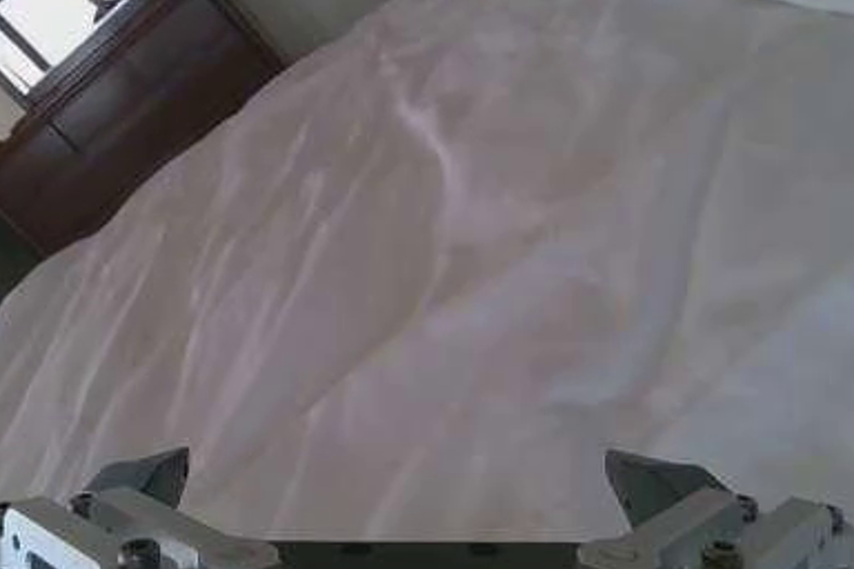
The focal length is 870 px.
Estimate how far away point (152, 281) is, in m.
1.016
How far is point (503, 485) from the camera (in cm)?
37.7
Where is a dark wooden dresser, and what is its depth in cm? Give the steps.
Pixel: (181, 65)
Edges: (7, 219), (239, 12)
Span in pixels = sqrt((239 - 7)^2 + (219 - 12)^2) = 311 px
Physical span ≈ 109.6 cm
Distance = focal length * physical span / span in pixels = 870 * 109.6 / 311 = 306.6 cm
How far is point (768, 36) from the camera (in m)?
0.496
